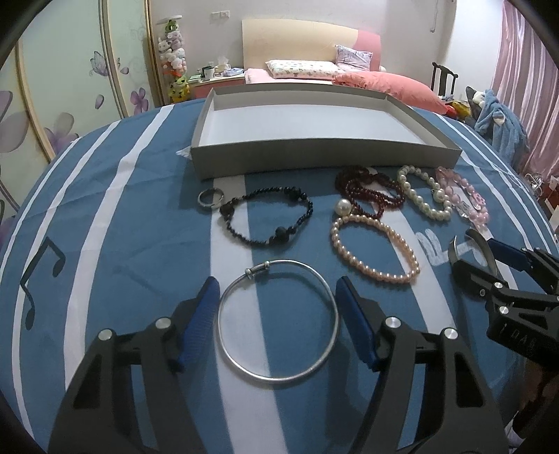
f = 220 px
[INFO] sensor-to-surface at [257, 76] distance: 1454 mm.
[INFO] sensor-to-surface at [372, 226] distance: 155 mm.
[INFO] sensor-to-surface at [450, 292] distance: 119 mm.
